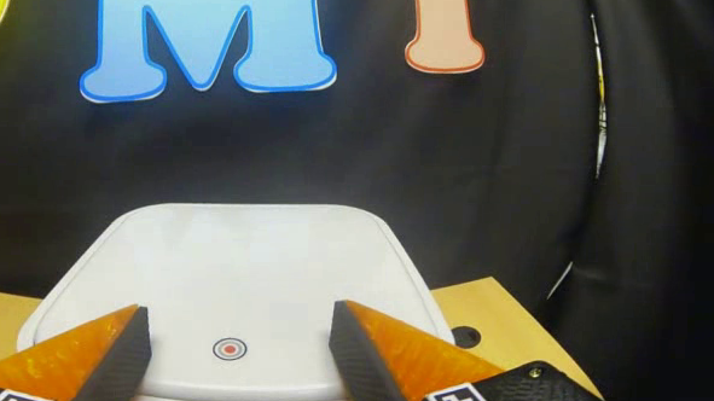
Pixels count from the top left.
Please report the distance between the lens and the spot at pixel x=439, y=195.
62.7 centimetres.
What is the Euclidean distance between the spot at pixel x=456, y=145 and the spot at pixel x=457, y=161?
2.9 centimetres.
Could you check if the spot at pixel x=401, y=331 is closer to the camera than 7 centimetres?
No.
